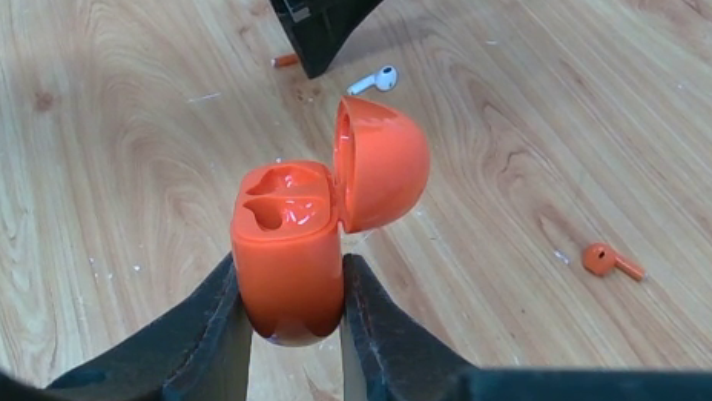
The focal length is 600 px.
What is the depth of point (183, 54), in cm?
41.0
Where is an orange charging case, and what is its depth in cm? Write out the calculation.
Pixel: (292, 205)
Edges: (249, 316), (384, 106)
Size in the image = √((384 - 249)² + (316 - 106)²) = 250 px
Real size ≈ 4.8 cm
Distance = focal length · real size / size in the image = 600 · 4.8 / 250 = 11.5 cm
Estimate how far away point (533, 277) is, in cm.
31.9
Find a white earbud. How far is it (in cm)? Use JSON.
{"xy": [384, 79], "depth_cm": 38.4}
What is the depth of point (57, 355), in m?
0.30
